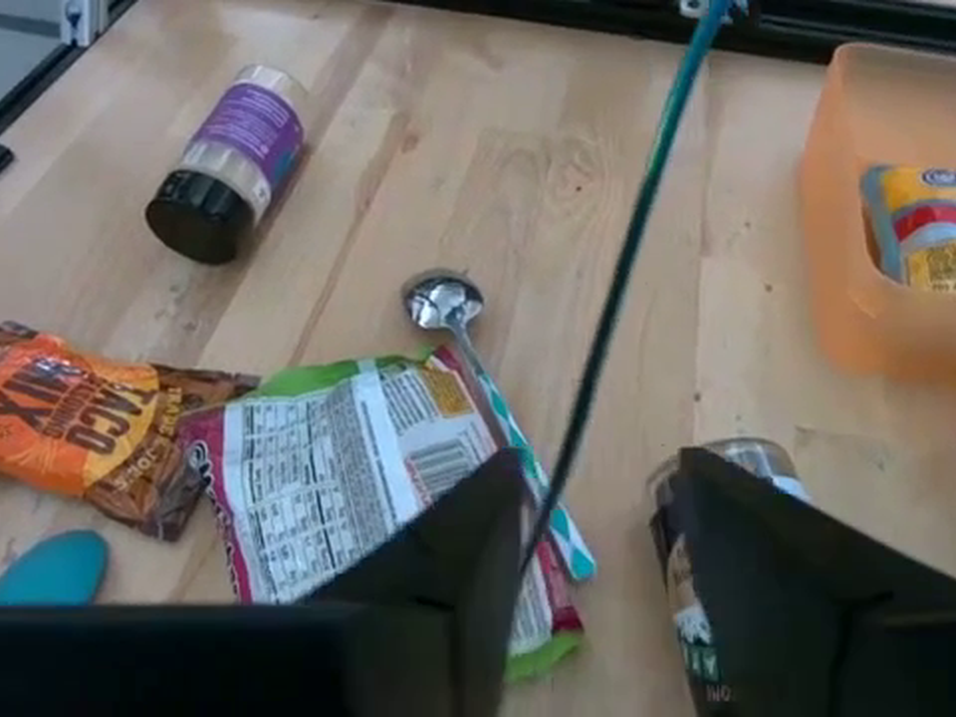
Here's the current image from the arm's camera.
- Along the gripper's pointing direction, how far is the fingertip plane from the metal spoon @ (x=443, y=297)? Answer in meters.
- Roughly 0.214 m
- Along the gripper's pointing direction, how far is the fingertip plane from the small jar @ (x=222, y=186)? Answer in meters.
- Roughly 0.224 m
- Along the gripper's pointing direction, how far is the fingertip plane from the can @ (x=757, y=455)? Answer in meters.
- Roughly 0.105 m
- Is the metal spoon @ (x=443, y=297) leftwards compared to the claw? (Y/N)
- Y
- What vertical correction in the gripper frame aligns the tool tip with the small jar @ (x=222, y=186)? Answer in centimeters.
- 2.6 cm up
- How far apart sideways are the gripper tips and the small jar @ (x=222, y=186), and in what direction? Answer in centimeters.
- 16.4 cm left
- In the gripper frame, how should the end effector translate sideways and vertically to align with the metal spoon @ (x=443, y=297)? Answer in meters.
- 0.058 m left / 0.027 m down
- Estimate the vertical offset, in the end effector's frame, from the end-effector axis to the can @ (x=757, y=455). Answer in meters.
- 0.054 m down
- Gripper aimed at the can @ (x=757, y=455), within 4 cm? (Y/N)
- N
